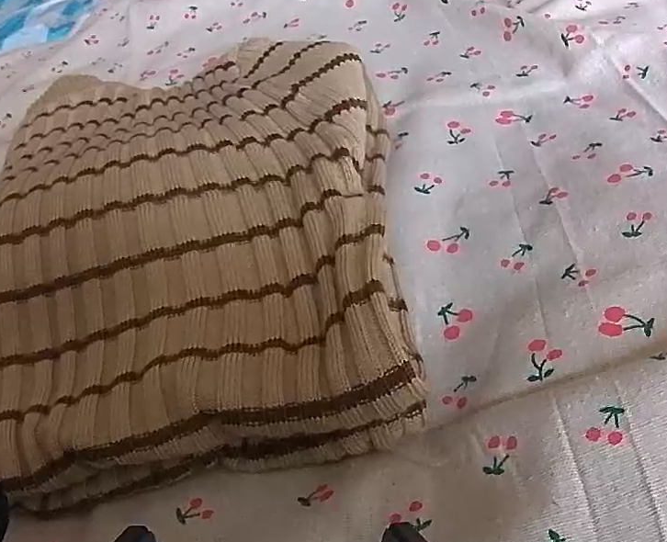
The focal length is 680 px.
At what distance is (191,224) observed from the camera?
24.8 cm

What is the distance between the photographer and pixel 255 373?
202mm

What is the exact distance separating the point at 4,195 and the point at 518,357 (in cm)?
22.2

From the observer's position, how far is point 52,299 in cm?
24.4

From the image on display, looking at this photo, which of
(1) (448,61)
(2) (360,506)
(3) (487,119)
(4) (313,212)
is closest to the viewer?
(2) (360,506)

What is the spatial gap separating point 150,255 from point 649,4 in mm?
346

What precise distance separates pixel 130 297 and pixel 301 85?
4.85 inches

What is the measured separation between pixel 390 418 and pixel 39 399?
120 millimetres

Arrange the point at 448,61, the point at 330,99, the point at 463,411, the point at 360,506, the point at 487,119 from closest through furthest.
the point at 360,506 < the point at 463,411 < the point at 330,99 < the point at 487,119 < the point at 448,61

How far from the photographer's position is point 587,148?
0.279m

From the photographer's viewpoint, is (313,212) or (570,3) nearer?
(313,212)

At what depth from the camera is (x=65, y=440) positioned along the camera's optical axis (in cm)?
19.9

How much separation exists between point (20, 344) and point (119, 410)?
0.206 ft

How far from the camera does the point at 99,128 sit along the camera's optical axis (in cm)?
33.3

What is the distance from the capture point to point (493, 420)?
0.196 meters

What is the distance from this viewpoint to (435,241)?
0.279 metres

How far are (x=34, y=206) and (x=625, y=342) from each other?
22.7 cm

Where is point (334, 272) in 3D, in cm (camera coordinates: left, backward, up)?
(0.0, -21.2, 0.0)

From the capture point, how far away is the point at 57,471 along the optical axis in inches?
7.91

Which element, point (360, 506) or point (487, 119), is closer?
point (360, 506)

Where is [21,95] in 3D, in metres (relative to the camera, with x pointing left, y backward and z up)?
(0.246, -0.502, 0.150)

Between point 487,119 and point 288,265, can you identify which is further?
point 487,119

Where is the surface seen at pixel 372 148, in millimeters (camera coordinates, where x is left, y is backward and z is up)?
(-17, -294, 53)
